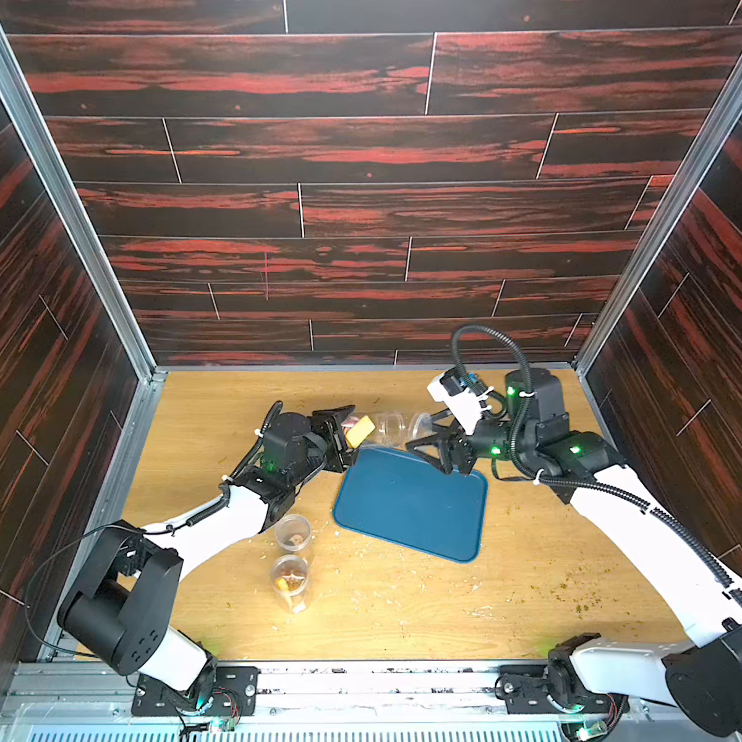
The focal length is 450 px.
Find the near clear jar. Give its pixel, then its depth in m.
(290, 574), 0.791 m
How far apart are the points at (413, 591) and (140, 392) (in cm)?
87.7
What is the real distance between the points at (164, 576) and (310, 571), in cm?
48.3
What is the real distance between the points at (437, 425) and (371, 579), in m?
0.344
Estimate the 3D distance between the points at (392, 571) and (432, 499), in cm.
17.8
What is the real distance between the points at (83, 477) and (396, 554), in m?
0.683
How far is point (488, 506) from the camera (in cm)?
96.9
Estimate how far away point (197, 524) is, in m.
0.522
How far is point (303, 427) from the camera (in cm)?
66.6
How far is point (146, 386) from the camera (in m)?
1.242
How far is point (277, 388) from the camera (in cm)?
118.8
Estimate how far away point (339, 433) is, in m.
0.758
